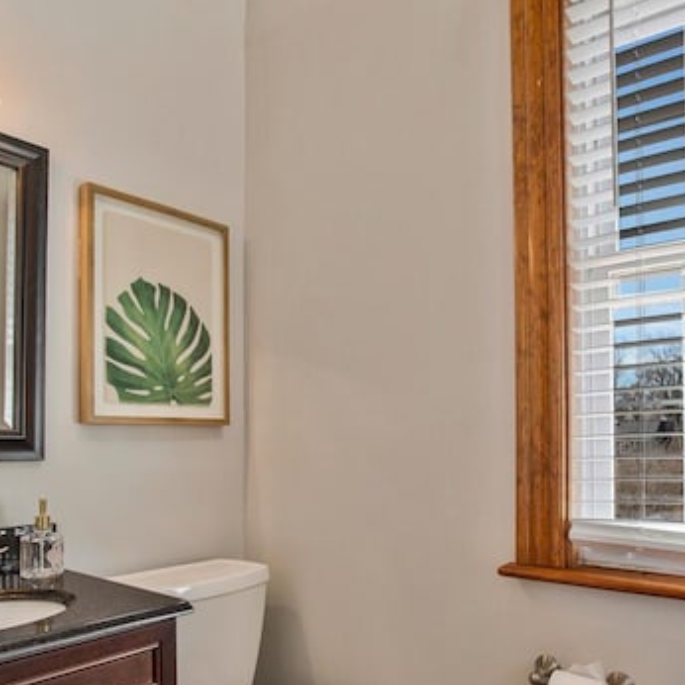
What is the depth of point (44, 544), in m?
1.531
